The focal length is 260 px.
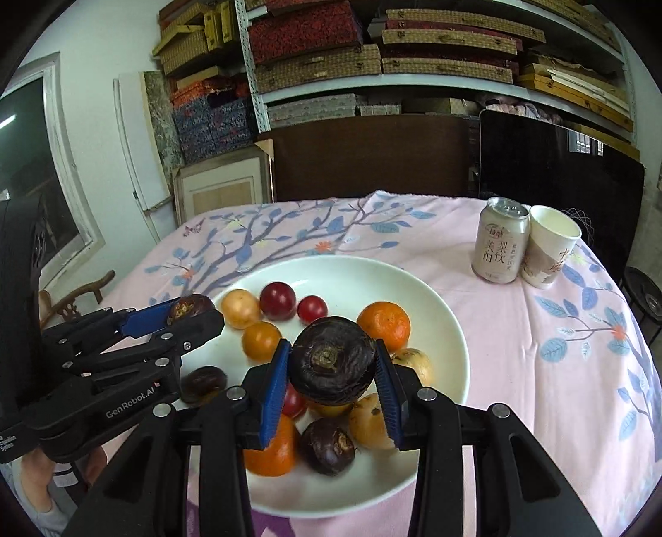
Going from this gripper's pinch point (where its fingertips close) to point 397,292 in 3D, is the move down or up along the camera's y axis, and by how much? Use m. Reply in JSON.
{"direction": "up", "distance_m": 0.026}

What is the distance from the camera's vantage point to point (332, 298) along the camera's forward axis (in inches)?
10.65

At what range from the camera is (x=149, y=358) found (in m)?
0.10

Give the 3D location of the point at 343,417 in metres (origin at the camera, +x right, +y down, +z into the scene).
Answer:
(0.008, 0.093, 0.159)

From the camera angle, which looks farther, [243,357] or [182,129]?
[182,129]

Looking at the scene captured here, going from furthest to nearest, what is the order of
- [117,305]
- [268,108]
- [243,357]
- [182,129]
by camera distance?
[182,129] → [268,108] → [117,305] → [243,357]

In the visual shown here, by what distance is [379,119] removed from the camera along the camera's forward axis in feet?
2.72

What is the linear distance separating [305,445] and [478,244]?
27.5 centimetres

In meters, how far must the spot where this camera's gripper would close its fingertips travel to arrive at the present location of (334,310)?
0.13

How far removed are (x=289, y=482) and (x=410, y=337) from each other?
15.7 centimetres

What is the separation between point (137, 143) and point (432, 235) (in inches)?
57.18

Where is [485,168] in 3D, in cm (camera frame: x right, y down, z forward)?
(56.0, -41.5, 74.3)

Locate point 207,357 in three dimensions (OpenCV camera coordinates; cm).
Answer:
(-12.5, 7.6, 22.5)

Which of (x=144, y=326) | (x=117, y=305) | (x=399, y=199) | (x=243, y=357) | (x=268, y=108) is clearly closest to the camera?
(x=144, y=326)

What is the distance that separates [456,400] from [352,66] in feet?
3.52

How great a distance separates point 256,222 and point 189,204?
3.273 ft

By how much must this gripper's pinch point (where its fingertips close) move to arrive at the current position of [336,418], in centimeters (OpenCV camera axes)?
(0.2, 5.7, 2.9)

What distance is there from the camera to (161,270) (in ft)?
1.30

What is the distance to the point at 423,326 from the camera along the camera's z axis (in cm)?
21.4

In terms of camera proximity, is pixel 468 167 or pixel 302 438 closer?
pixel 302 438

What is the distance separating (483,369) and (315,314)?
163 mm

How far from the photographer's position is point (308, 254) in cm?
35.6

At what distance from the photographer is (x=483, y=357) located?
0.20 metres

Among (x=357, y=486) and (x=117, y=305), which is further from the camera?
(x=117, y=305)

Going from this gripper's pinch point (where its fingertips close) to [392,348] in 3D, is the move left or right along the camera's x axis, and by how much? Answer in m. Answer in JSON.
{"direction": "right", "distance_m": 0.045}

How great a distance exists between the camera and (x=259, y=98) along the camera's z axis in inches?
34.81

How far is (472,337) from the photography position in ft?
0.71
